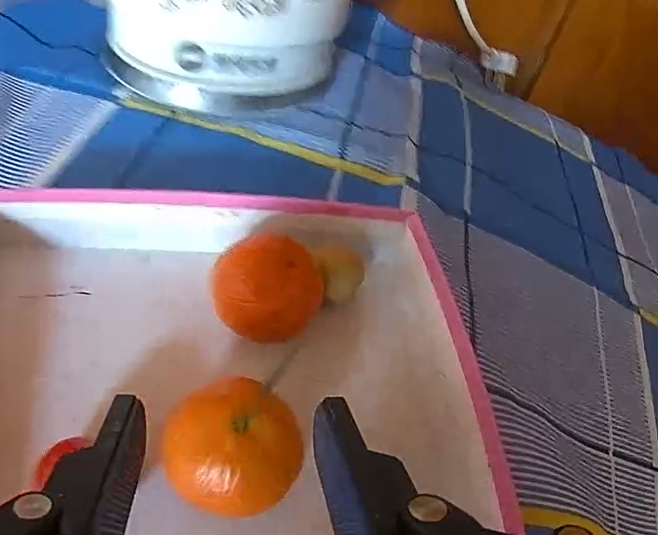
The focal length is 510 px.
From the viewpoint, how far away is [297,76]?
28.7cm

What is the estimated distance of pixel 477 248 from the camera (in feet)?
0.852

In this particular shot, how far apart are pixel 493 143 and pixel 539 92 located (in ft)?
0.526

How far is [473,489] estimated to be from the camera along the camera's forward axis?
158mm

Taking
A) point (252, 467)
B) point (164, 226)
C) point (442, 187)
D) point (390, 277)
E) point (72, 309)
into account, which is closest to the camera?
point (252, 467)

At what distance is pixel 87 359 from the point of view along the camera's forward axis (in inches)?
6.34

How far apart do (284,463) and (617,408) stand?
190mm

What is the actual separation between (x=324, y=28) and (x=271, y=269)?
171 millimetres

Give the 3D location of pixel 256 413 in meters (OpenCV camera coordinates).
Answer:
(-0.019, 0.039, 0.133)

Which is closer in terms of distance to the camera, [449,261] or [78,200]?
[78,200]

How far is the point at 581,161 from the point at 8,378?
41.9 centimetres

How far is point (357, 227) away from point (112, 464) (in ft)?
0.483

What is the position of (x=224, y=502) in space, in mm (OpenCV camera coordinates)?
(-27, 66, 130)

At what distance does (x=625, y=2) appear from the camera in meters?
0.362

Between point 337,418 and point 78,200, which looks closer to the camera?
point 337,418

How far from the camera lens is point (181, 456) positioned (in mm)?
128

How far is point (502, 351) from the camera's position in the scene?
220 millimetres

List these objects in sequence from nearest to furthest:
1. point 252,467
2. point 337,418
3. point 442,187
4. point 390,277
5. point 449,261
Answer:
point 337,418 < point 252,467 < point 390,277 < point 449,261 < point 442,187

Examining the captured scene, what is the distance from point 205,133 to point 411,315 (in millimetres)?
143

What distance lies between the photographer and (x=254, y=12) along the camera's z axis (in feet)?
0.775

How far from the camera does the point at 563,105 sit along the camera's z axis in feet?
1.473

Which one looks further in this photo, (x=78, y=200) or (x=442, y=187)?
(x=442, y=187)

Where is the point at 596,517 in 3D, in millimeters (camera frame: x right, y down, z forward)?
(122, 104, 181)
